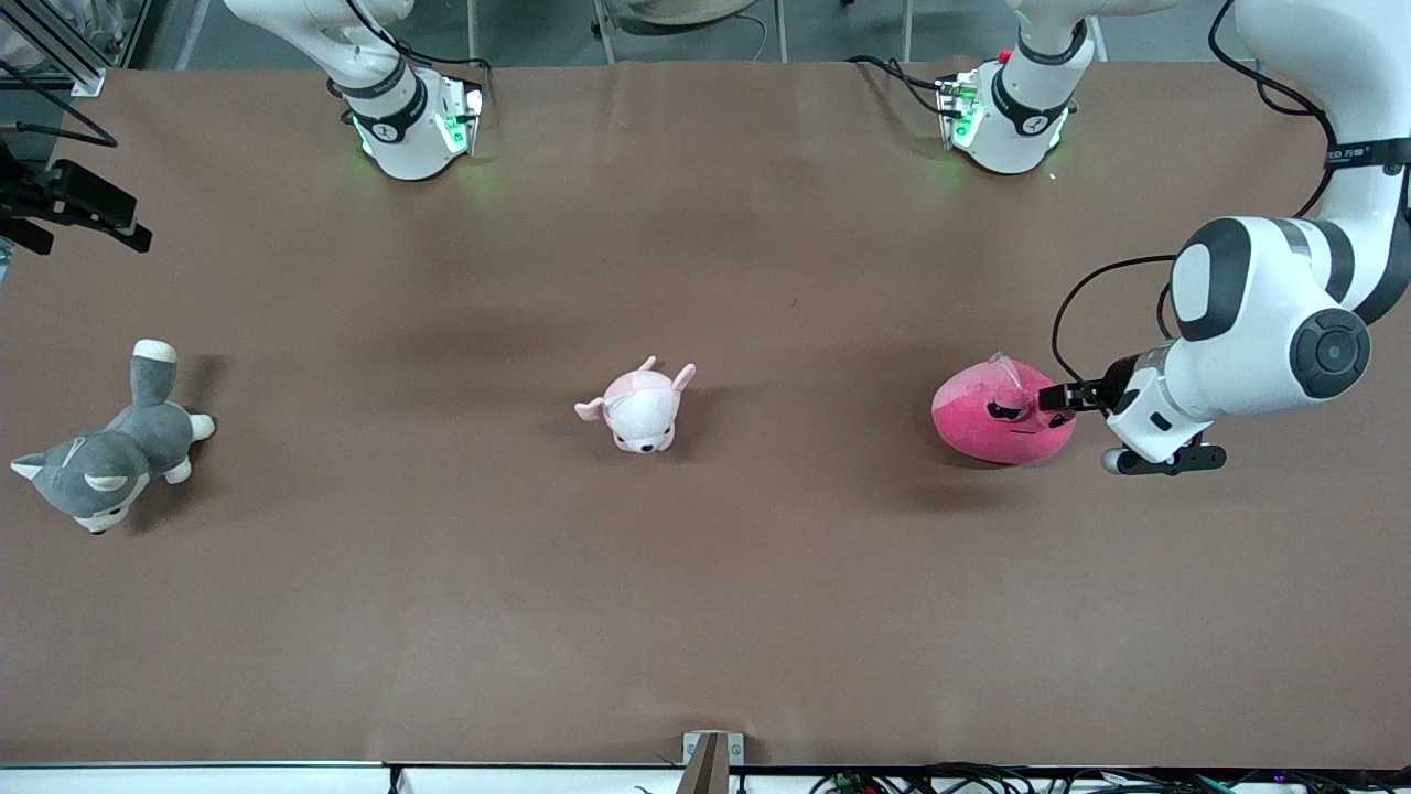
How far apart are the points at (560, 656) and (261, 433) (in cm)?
58.8
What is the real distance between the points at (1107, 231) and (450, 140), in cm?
114.4
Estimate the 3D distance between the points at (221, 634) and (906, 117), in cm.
138.3
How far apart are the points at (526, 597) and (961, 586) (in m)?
0.62
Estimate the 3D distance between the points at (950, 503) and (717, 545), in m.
0.35
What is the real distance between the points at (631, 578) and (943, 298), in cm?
66.9
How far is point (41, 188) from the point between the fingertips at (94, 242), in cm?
10.1
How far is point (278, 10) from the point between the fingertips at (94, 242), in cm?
48.5
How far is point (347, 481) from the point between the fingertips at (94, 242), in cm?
52.4
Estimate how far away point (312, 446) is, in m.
1.12
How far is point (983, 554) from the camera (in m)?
1.04
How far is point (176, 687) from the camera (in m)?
1.00
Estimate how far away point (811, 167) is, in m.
1.29
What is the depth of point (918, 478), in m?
1.09
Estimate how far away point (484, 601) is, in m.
1.04
